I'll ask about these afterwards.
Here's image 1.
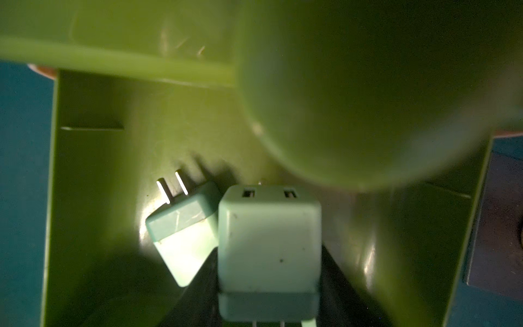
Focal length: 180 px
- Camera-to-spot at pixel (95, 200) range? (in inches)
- 4.6in.
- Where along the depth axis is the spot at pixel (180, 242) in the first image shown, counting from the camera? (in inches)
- 4.4in.
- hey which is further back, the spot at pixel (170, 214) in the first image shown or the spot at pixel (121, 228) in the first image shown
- The spot at pixel (121, 228) in the first image shown.
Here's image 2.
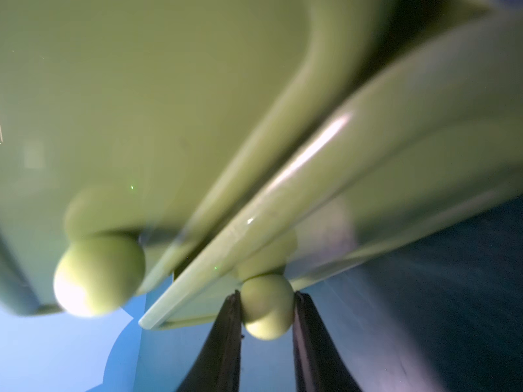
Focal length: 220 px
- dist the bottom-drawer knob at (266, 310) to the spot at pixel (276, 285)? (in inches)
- 0.4in.
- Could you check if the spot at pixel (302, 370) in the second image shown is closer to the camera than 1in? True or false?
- False.
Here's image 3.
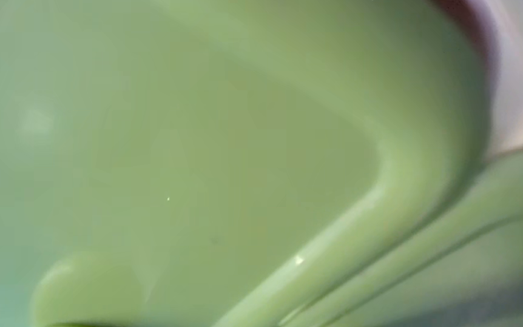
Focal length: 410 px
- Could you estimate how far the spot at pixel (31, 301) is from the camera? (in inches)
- 3.0in.
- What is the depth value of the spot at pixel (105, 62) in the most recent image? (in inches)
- 1.9in.
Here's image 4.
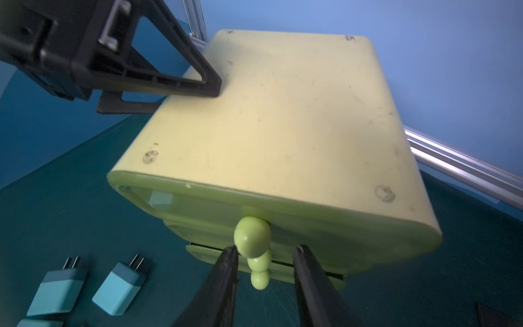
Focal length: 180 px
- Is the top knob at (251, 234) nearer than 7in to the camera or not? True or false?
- True.
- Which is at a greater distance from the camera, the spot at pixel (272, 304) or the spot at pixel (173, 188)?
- The spot at pixel (272, 304).
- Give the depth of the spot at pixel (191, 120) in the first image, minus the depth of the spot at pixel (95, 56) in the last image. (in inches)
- 1.5in.
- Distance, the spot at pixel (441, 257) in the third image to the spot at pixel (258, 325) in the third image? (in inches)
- 1.5in.
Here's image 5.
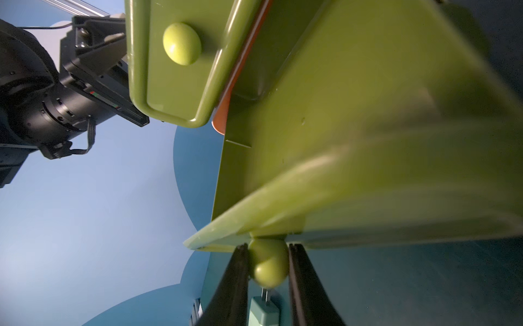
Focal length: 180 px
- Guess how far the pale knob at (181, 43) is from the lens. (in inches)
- 4.2in.
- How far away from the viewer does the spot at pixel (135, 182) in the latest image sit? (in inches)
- 22.0in.
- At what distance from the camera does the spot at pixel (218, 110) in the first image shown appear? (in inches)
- 5.4in.
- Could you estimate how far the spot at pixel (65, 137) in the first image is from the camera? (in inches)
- 3.6in.
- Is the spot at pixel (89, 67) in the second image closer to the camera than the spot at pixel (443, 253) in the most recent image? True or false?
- True.
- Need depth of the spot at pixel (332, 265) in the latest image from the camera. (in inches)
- 7.4in.
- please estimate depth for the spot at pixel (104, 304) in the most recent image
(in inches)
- 21.4in.
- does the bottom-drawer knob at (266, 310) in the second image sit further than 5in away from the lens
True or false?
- False.
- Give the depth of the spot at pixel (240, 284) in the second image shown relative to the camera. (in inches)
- 4.0in.
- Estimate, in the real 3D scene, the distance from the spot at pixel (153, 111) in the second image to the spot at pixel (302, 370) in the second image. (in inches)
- 3.1in.
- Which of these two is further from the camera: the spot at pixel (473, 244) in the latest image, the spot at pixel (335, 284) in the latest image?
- The spot at pixel (335, 284) in the latest image.
